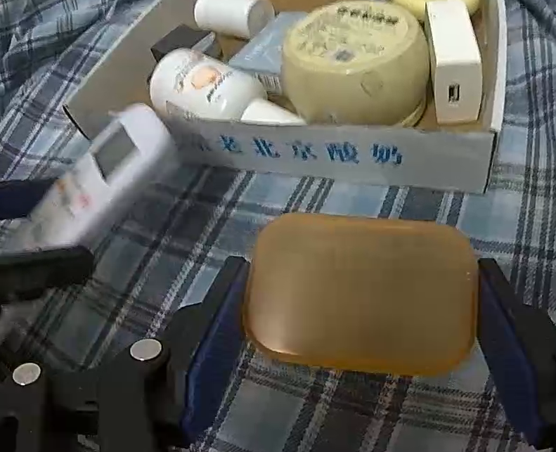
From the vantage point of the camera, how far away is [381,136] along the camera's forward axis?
6.35 inches

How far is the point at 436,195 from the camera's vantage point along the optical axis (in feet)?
0.59

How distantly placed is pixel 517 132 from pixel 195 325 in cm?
17.6

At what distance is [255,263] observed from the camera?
12.4 centimetres

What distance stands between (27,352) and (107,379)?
0.532 ft

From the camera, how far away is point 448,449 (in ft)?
0.41

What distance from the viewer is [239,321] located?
11.1 cm

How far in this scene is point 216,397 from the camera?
90 mm

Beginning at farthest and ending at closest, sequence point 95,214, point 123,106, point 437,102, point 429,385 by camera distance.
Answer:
point 123,106 → point 437,102 → point 95,214 → point 429,385

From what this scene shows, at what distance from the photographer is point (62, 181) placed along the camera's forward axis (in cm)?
18.0

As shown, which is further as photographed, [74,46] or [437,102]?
[74,46]

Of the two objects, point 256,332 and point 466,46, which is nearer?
point 256,332

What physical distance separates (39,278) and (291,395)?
4.05 inches

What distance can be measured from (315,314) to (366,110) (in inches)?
4.03

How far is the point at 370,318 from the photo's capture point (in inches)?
4.25

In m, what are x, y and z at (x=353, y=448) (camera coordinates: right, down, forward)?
(0.023, 0.079, 0.136)

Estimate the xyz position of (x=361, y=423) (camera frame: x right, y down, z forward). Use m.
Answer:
(0.026, 0.071, 0.140)

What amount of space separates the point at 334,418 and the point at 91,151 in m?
0.15

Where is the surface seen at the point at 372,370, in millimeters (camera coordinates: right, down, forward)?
(23, 38, 105)

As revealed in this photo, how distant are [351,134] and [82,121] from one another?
172 mm

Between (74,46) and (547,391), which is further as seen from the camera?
(74,46)

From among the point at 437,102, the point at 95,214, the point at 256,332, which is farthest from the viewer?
the point at 437,102

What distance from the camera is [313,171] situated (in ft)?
0.65
